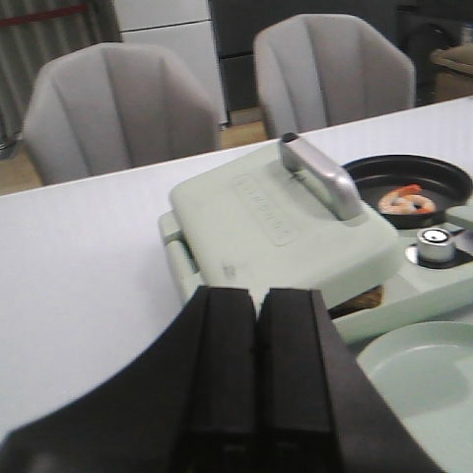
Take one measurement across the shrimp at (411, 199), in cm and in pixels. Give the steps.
Physical size ≈ 5.5 cm
Edges: (380, 199), (430, 199)
Apparent size = 430 − 380 = 50 px
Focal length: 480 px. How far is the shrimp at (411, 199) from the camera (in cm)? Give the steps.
Depth = focal length × physical size ÷ apparent size = 480 × 5.5 ÷ 50 = 52.8 cm
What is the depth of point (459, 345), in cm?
43.1
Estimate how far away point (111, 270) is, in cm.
60.9
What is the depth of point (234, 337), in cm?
9.5
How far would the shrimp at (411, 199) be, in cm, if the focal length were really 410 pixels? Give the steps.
Depth = focal length × physical size ÷ apparent size = 410 × 5.5 ÷ 50 = 45.1 cm
